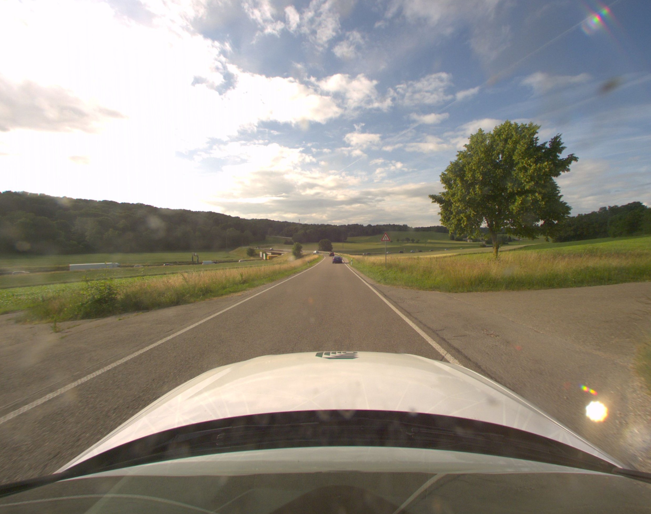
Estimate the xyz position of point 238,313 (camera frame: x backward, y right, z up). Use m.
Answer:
(-7.19, -2.40, -1.55)

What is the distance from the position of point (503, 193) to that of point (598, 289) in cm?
1145

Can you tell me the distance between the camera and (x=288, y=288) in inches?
488

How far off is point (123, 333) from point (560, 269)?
14756mm

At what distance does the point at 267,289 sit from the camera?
40.4ft

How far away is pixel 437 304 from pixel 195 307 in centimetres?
774

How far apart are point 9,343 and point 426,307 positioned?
34.4ft

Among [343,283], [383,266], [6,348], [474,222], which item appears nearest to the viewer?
[6,348]

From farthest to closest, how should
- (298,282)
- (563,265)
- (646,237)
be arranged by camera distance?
1. (646,237)
2. (298,282)
3. (563,265)

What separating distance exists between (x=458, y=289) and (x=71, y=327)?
13.0 m

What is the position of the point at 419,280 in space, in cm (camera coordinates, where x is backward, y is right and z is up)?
(-1248, 463, -116)

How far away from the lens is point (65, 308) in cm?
1036

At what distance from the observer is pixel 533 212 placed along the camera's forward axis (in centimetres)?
1467

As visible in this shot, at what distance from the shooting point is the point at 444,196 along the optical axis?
1866 centimetres

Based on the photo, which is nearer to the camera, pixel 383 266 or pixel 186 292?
pixel 186 292

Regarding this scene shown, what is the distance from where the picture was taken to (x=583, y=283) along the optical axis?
894cm

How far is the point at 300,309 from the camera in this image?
728cm

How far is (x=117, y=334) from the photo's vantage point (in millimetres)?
5658

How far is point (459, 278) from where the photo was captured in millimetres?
10700

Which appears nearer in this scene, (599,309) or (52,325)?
(599,309)

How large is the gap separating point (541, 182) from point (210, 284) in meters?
18.9

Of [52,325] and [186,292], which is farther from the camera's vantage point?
[186,292]

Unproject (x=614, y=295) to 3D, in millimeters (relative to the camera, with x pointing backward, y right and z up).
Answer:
(-7112, 8304, -1103)
